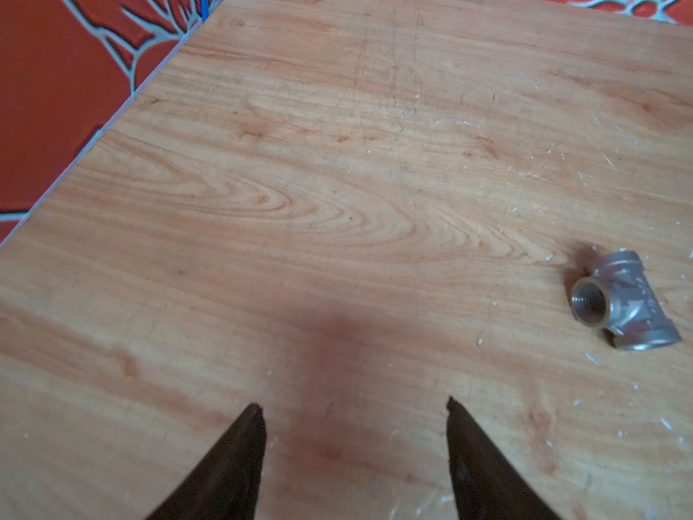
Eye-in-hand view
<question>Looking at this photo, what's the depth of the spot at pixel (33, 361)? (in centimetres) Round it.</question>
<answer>16</answer>
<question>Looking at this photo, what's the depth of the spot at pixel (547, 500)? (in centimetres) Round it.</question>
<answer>13</answer>
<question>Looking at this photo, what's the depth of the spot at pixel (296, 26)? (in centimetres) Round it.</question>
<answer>30</answer>
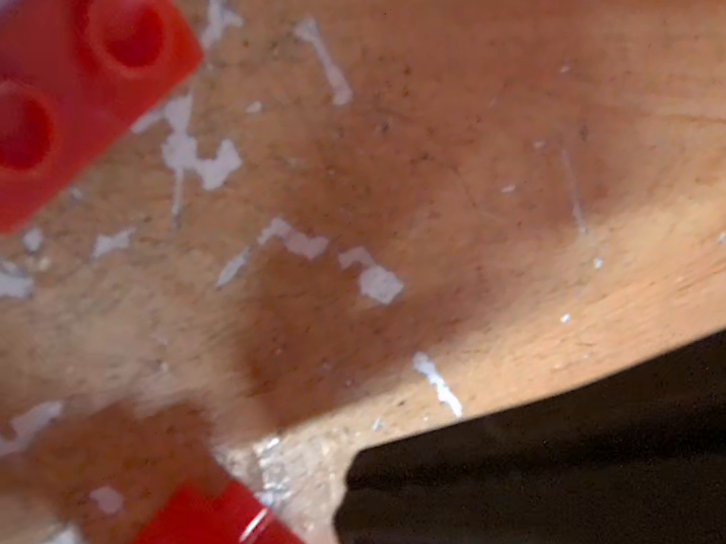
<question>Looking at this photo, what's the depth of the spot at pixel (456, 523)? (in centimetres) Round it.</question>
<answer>8</answer>
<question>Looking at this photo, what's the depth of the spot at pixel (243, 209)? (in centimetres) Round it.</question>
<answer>11</answer>
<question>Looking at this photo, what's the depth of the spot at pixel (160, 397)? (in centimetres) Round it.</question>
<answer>10</answer>
